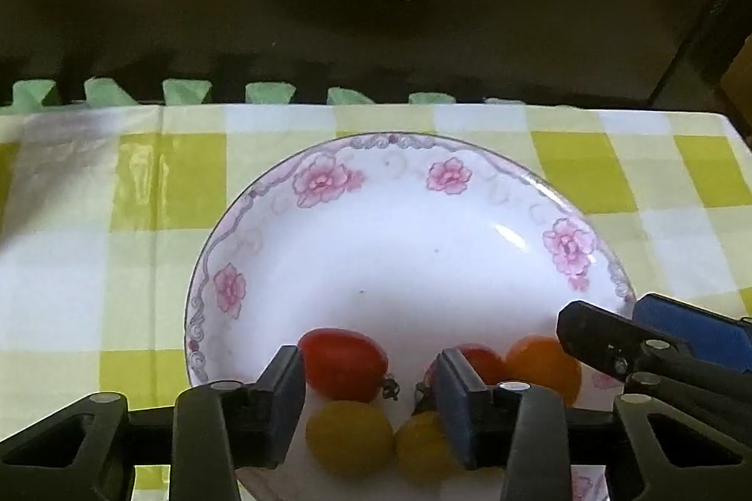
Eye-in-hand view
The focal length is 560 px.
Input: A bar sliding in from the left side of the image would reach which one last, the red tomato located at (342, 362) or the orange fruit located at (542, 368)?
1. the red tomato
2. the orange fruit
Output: 2. the orange fruit
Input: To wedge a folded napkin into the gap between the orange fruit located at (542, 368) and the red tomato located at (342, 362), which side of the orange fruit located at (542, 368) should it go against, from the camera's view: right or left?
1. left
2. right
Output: 1. left
